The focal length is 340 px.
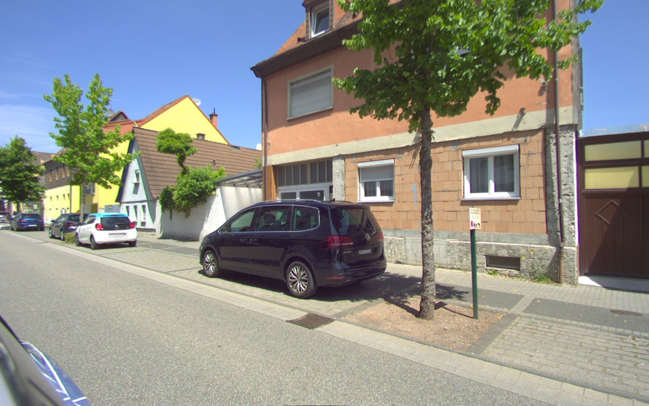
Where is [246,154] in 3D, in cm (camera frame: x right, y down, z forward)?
(-616, -388, 2860)

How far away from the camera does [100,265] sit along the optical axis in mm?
10106

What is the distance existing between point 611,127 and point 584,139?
519mm

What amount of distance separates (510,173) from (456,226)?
5.75ft

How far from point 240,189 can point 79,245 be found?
745 centimetres

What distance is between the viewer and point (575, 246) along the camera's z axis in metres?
6.94

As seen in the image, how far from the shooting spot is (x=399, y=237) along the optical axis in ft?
31.1

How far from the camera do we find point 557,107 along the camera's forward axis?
279 inches

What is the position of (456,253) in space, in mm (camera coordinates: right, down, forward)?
(3415, 1247, 8422)

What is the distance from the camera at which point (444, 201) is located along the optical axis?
8700 mm

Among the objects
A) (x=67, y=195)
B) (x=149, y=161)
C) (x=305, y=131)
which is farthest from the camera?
(x=67, y=195)

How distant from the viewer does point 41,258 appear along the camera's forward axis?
451 inches

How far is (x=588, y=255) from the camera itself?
24.8 ft

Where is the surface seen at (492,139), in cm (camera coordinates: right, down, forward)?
(411, -144, 801)

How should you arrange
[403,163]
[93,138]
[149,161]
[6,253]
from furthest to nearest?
[149,161] > [93,138] > [6,253] > [403,163]

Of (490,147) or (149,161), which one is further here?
(149,161)

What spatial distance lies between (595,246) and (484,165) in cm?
288

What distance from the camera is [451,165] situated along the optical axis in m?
8.61

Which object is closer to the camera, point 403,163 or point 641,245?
point 641,245

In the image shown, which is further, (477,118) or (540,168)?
(477,118)

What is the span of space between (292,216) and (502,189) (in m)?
5.33

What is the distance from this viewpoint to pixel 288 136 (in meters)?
12.4

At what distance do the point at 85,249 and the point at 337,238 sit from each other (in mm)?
13556
